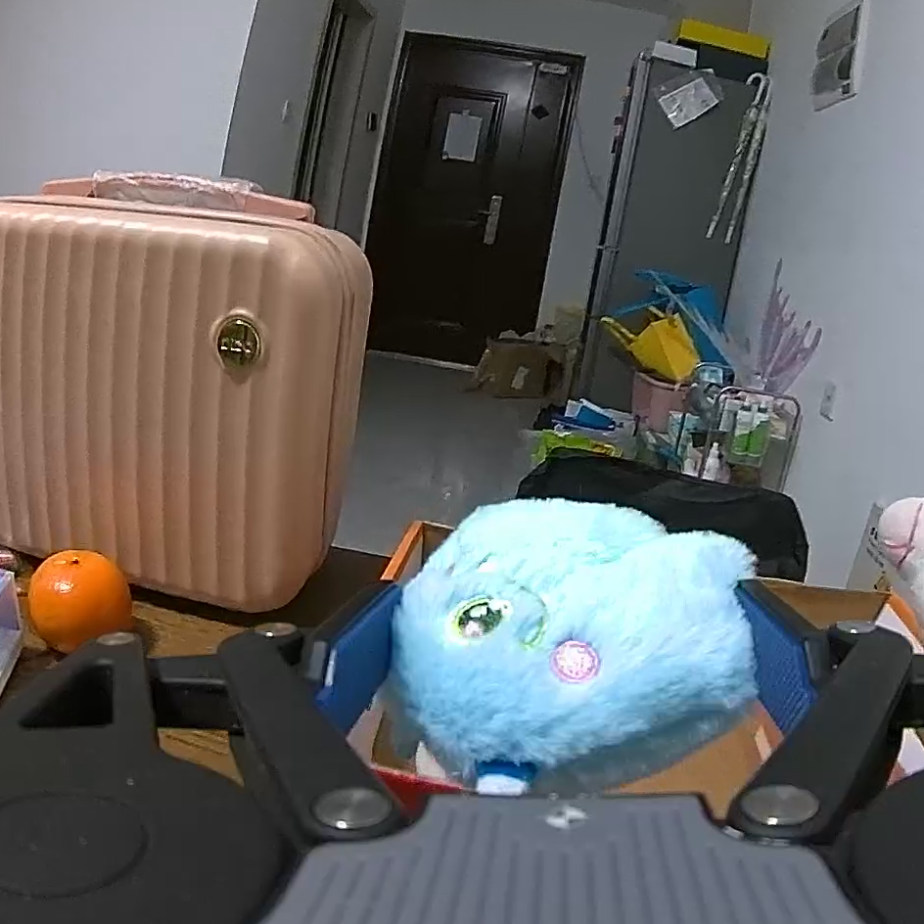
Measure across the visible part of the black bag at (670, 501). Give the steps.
Real span ≈ 45.8 cm
Endpoints: (543, 461), (807, 546)
Apparent span = sqrt((807 - 543)^2 + (546 - 461)^2) = 277 px
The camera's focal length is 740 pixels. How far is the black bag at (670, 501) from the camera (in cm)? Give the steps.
Distance = focal length * real span / apparent span = 740 * 45.8 / 277 = 122.4 cm
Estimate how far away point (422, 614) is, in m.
0.136
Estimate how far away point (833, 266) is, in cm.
191.1
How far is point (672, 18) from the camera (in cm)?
373.8
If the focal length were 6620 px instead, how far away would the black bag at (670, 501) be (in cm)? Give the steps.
Distance = focal length * real span / apparent span = 6620 * 45.8 / 277 = 1094.6 cm
